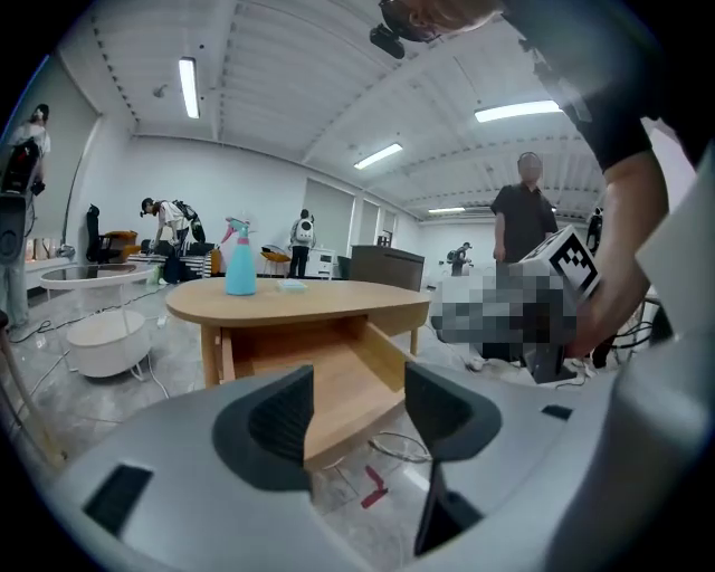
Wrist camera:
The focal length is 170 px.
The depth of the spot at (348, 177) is 392.8 cm.
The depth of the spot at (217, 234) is 261.2 cm.
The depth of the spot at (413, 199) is 494.7 cm.
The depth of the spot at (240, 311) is 26.3 cm.
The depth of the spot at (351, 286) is 77.0 cm.
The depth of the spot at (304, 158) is 301.0 cm.
